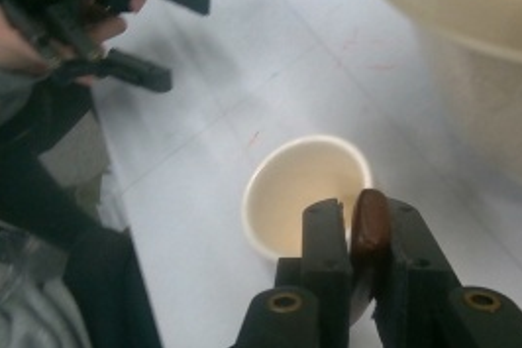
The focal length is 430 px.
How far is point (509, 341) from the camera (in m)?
0.061
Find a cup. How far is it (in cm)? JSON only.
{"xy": [303, 187], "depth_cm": 22.6}
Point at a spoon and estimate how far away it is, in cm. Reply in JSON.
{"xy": [369, 223], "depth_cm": 9.4}
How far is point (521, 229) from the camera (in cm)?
21.5
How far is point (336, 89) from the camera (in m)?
0.300
